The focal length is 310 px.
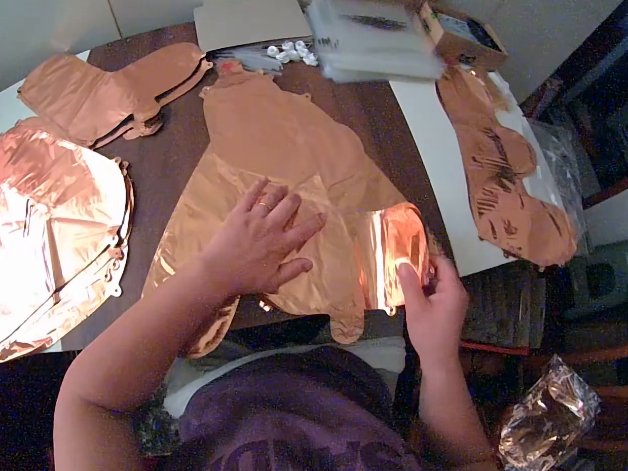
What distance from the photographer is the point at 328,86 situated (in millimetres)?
465

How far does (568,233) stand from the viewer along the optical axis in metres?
0.456

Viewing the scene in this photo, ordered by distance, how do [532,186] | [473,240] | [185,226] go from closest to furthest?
[185,226]
[473,240]
[532,186]

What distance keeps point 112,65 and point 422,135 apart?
22.42 inches

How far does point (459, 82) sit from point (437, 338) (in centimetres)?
48.6

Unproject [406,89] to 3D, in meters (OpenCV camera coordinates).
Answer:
(0.163, -0.258, 0.490)

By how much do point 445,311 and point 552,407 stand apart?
28.50 inches

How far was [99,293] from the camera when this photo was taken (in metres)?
0.319

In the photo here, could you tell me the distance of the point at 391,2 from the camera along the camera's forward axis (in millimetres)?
521

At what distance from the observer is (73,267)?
1.035 feet

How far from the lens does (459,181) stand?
1.490 feet

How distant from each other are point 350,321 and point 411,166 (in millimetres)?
247

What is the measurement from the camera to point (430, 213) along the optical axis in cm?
42.9

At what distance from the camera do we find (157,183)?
373 millimetres

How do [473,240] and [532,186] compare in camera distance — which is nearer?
[473,240]

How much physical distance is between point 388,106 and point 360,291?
308 millimetres

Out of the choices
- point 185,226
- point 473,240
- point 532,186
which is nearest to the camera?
point 185,226

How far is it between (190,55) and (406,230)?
17.59 inches

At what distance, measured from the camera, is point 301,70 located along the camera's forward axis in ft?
1.522

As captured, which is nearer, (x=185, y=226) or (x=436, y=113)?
(x=185, y=226)

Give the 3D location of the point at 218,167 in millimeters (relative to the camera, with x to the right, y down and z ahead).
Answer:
(-125, -90, 391)

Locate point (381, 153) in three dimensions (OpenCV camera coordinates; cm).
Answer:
(9.9, -12.1, 44.3)
